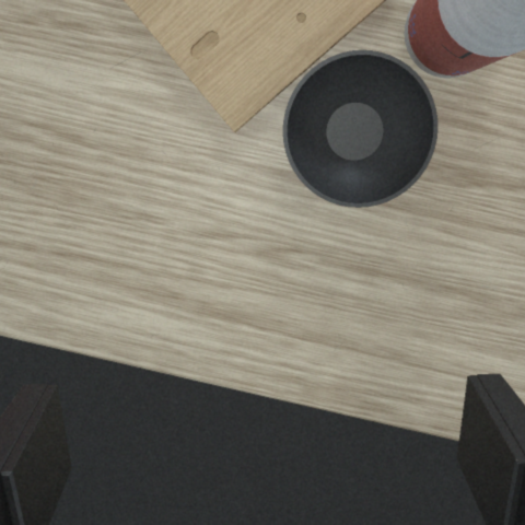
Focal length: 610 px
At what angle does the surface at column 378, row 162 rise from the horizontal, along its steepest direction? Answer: ~39 deg
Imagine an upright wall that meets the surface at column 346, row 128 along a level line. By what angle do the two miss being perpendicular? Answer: ~0 deg
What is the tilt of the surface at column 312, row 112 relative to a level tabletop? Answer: ~45 deg
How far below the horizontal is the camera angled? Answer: ~78 deg
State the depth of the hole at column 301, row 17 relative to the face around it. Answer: ~0.3 cm
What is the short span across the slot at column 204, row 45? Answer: ~1.0 cm
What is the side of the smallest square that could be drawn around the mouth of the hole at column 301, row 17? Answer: ~0.6 cm
